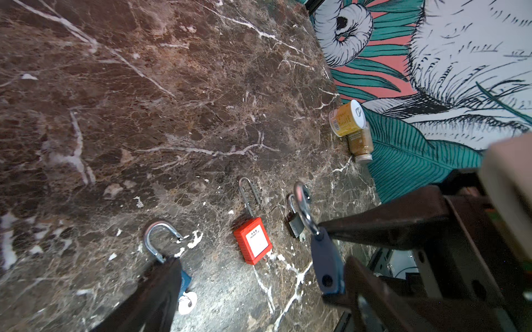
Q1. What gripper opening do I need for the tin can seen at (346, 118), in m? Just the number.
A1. 0.09

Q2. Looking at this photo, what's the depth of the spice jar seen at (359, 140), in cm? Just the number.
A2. 51

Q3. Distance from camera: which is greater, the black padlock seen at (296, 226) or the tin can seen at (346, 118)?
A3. tin can

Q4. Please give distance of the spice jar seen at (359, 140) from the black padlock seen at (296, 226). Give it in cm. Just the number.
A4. 33

